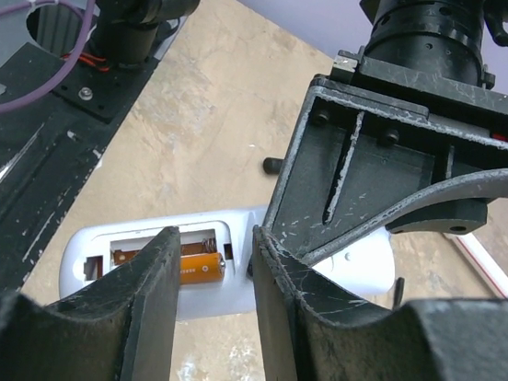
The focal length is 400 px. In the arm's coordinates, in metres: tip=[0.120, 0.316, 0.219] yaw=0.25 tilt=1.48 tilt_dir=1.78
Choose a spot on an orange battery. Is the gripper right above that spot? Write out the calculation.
Orange battery: pixel (202, 266)
Where the gripper would land: (198, 254)
Error right in the image ≈ 0.001 m
Error up in the image ≈ -0.004 m
Image right, in the arm's axes = (cos(yaw), sin(yaw)) = (cos(0.25), sin(0.25)) = (0.969, 0.247)
Image up, in the arm's axes = (-sin(yaw), cos(yaw)) = (-0.247, 0.969)
Move = error right · image right + error up · image up = 0.001 · (0.969, 0.247) + (-0.004) · (-0.247, 0.969) = (0.002, -0.004) m
New position = tip + move = (0.120, 0.316) + (0.002, -0.004) = (0.122, 0.312) m
Distance to move = √(0.002² + (-0.004)²) = 0.004 m
Lined up (within 0.02 m)? 0.004 < 0.02, so yes
